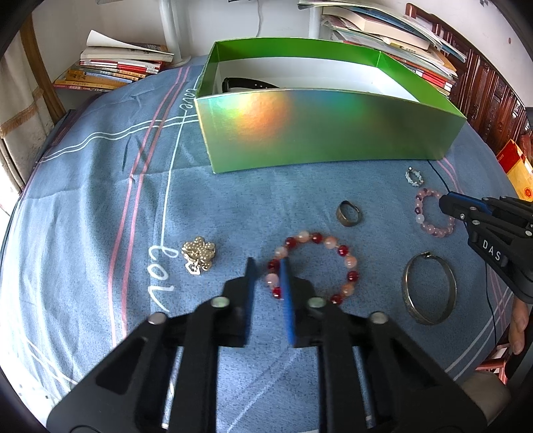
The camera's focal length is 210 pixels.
Can I get the width of the gold flower brooch? Report lengths in mm. Number only.
21
Which is at less depth: the gold flower brooch or the green box?
gold flower brooch
